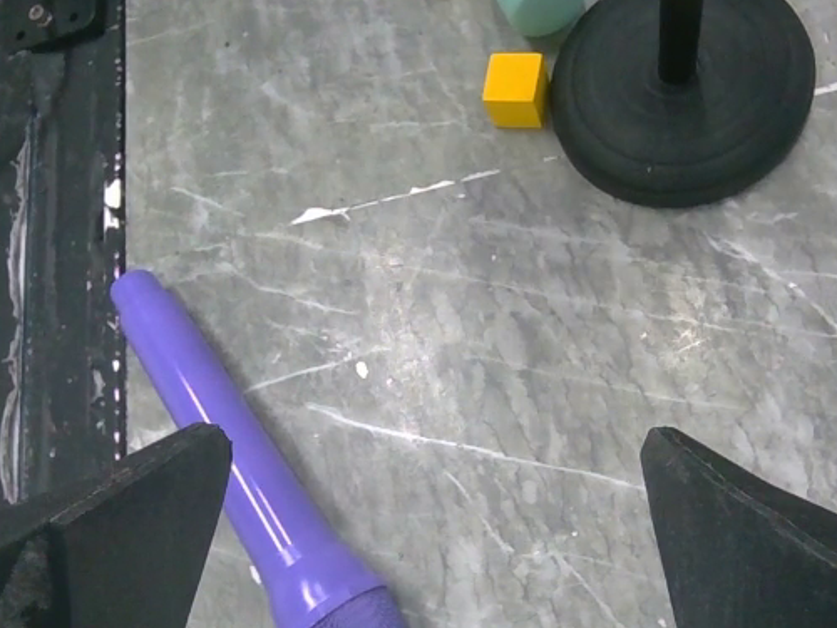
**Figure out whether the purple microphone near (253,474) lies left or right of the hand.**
left

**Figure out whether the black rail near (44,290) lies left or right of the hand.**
left

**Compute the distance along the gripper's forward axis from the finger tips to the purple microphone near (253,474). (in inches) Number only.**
3.2

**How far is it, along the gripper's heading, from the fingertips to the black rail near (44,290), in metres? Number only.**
0.208

